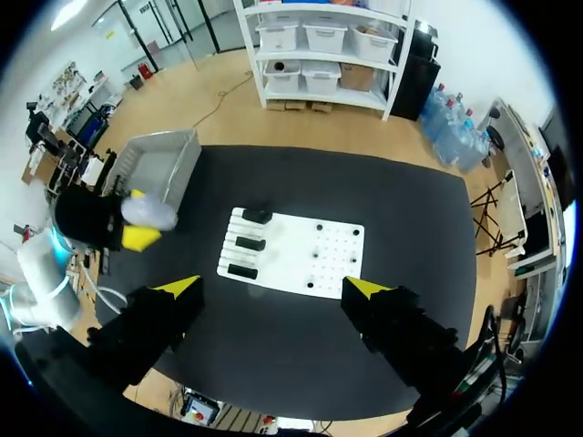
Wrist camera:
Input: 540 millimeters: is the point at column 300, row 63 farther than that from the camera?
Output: Yes.
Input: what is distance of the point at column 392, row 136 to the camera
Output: Approx. 1358 millimeters.
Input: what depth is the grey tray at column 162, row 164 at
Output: Approx. 539 millimeters.
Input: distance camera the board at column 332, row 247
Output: Approx. 379 millimeters.
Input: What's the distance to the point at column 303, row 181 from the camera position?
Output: Approx. 451 millimeters.
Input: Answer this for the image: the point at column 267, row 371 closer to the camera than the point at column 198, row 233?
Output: Yes.
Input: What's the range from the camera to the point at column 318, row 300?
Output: Approx. 350 millimeters.
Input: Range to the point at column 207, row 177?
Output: Approx. 490 millimeters.
